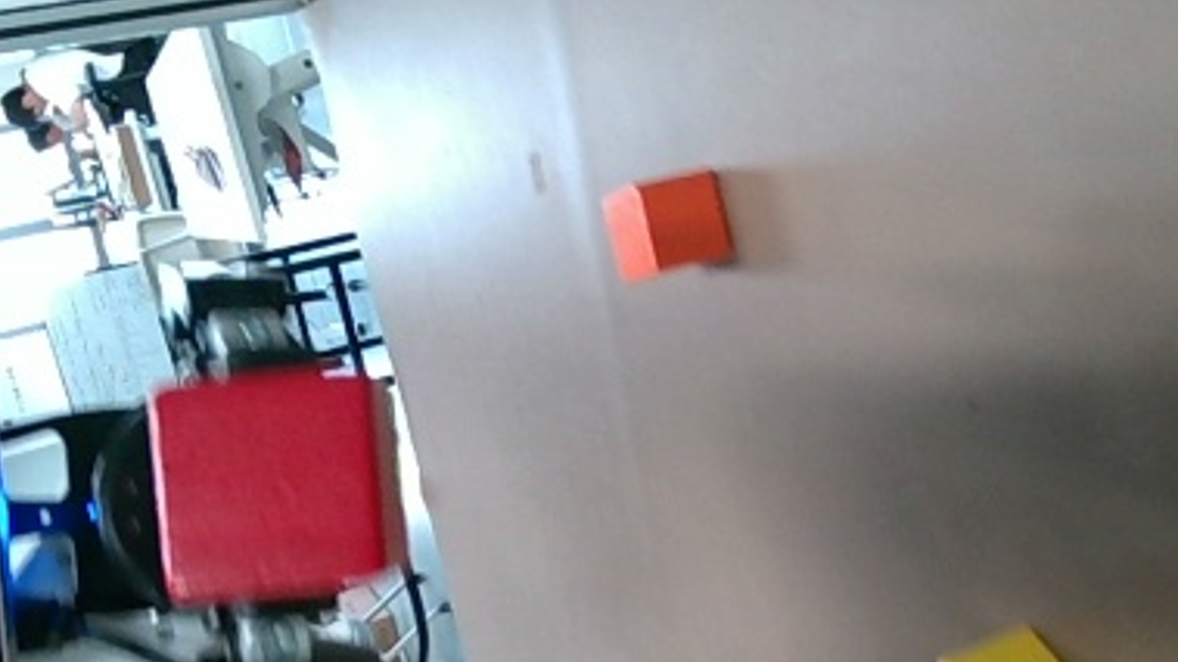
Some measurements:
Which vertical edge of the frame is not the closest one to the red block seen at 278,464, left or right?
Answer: right
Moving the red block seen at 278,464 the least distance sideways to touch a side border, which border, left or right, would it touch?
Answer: left
